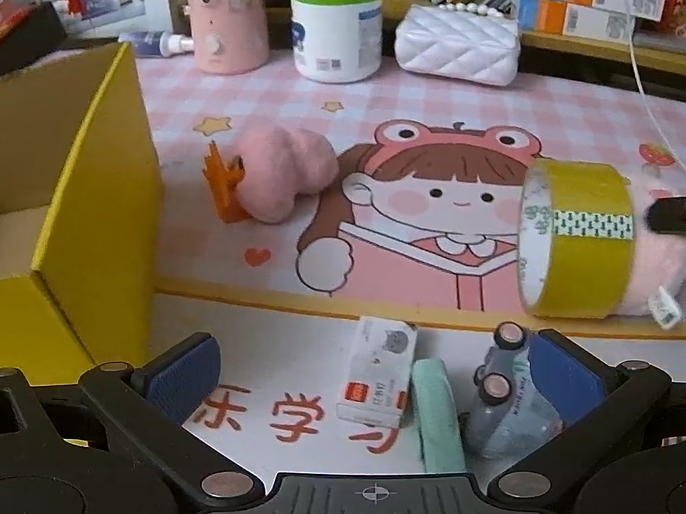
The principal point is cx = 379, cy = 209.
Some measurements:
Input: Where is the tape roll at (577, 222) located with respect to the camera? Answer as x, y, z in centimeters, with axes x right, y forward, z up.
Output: (9.5, 23.0, -0.4)
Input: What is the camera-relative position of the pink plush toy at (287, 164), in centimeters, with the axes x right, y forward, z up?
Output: (-5.9, 32.3, 3.2)
